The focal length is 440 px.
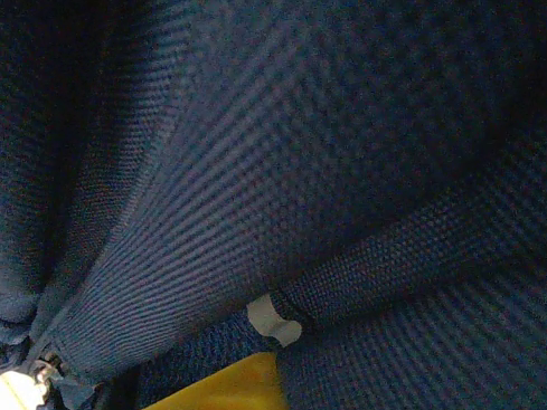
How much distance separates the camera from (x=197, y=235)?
0.08 metres

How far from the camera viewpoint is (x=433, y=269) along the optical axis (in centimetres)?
6.5

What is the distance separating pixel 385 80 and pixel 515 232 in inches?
1.05

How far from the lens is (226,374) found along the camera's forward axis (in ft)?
0.26

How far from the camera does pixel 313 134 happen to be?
0.06 metres

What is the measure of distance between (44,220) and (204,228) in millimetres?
48

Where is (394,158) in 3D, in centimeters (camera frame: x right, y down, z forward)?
(1.6, -0.6, 5.7)

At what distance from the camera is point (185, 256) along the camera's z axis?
8.1 centimetres

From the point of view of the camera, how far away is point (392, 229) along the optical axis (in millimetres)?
69

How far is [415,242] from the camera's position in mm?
67

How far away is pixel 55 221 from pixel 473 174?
0.293 feet

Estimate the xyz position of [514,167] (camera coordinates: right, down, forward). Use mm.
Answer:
(32, -5, 57)

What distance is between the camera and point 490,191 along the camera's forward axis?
5.9cm

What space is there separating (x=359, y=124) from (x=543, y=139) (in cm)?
2.4

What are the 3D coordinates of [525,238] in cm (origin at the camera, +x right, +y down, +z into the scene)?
(3.3, 0.4, 5.6)

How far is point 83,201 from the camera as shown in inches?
3.83
